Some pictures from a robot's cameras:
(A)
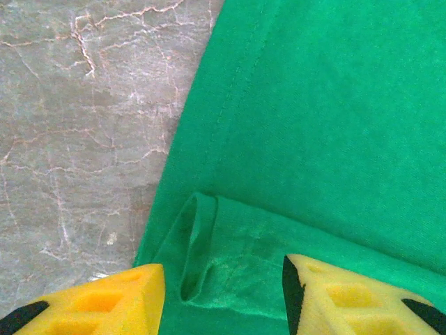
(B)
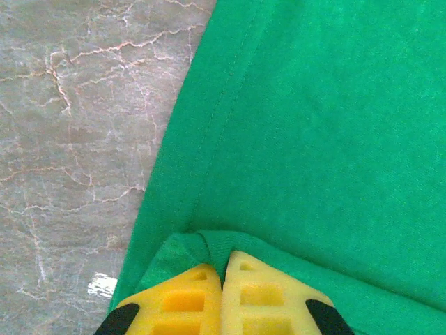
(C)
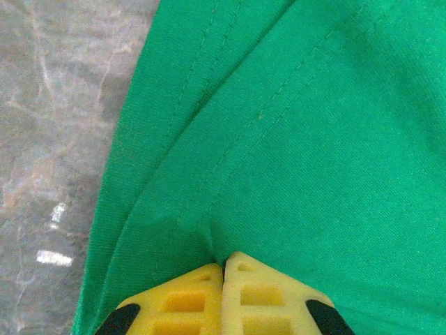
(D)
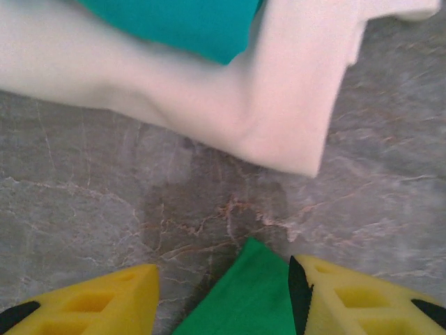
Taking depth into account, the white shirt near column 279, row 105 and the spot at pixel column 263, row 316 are 10 cm apart.
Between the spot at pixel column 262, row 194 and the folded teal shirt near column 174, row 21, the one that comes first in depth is the folded teal shirt near column 174, row 21.
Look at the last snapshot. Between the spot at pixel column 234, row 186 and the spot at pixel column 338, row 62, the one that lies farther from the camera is the spot at pixel column 234, row 186.
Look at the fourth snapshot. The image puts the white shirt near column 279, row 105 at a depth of 10 cm.
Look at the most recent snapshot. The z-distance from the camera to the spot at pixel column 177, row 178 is 12 cm.
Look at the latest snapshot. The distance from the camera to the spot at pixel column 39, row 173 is 12 cm.
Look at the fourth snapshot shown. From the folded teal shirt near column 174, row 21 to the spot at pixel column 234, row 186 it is 7 cm.
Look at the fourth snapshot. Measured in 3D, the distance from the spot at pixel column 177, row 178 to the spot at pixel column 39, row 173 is 6 cm.
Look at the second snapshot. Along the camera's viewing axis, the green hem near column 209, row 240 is 10 cm out.
